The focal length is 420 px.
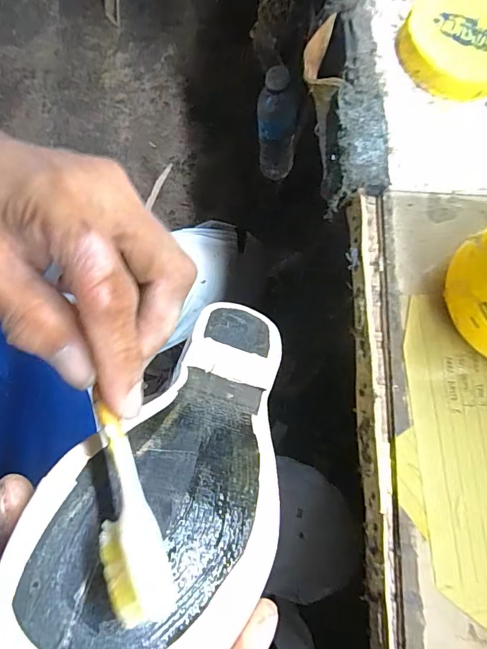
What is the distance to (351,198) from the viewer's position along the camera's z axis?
1.019 ft

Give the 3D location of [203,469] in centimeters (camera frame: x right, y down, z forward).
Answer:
(-1.9, 6.5, 18.4)

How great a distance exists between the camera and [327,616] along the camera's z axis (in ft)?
1.466

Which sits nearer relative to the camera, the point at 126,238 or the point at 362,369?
the point at 126,238

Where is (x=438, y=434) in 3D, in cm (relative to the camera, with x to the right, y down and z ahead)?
(11.9, 6.9, 27.2)

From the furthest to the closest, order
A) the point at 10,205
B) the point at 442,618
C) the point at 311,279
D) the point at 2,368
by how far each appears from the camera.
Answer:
the point at 311,279 > the point at 2,368 > the point at 442,618 > the point at 10,205

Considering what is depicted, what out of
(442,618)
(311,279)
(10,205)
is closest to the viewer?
(10,205)

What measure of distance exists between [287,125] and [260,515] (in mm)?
625

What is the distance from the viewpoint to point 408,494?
26.0cm

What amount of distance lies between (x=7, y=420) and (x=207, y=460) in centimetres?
15.2

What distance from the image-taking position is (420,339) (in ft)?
0.941

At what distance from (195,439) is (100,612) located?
0.268 feet

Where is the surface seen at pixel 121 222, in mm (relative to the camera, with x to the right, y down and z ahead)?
(-51, -41, 171)

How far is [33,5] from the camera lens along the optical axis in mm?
1255

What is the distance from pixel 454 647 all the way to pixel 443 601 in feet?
0.078

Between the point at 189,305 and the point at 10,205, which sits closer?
the point at 10,205

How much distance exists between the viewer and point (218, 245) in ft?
1.887

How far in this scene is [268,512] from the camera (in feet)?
0.592

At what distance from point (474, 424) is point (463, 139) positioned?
0.219 m

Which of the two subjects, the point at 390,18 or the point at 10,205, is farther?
the point at 390,18

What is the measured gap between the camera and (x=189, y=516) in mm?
164

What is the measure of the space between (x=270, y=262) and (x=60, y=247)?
915mm

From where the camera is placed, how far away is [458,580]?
25.2cm
